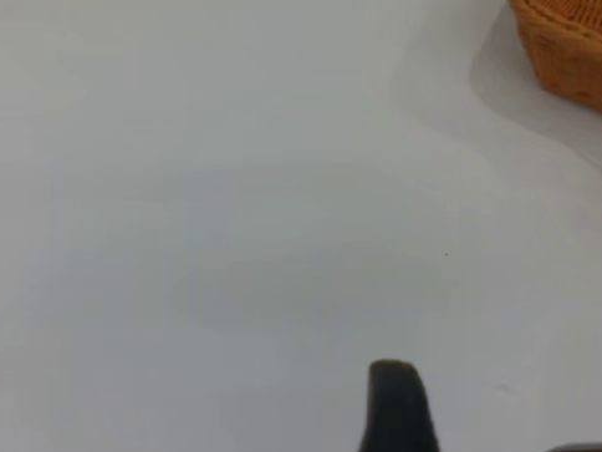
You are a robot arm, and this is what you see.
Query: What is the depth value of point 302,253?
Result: I'd say 51.9 centimetres.
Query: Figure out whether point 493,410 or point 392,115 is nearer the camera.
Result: Point 493,410.
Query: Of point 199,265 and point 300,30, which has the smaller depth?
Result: Point 199,265 is the nearer one.
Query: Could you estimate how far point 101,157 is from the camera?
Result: Maybe 55.7 centimetres.
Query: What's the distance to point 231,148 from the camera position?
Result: Around 55.9 centimetres.
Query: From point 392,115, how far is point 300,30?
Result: 10.7 centimetres
